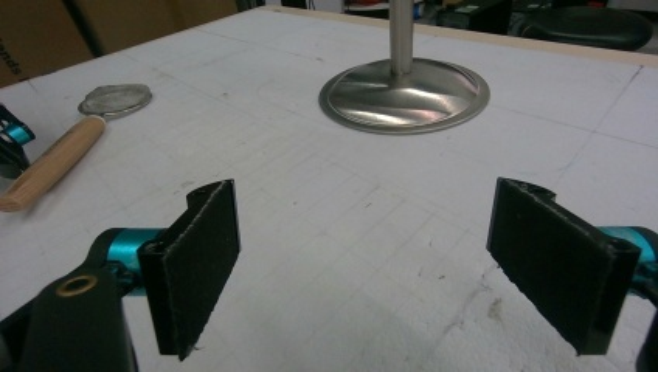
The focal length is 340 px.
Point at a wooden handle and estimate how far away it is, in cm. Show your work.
Position in the image: (67, 151)
Edges: (41, 155), (62, 175)
Size in pixels = sqrt((62 - 41)^2 + (175 - 155)^2) = 29 px
Actual size: about 2.1 cm
Depth = focal length * actual size / size in pixels = 340 * 2.1 / 29 = 24.6 cm
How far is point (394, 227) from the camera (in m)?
0.182
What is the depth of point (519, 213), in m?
0.090
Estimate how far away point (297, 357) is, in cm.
13.6
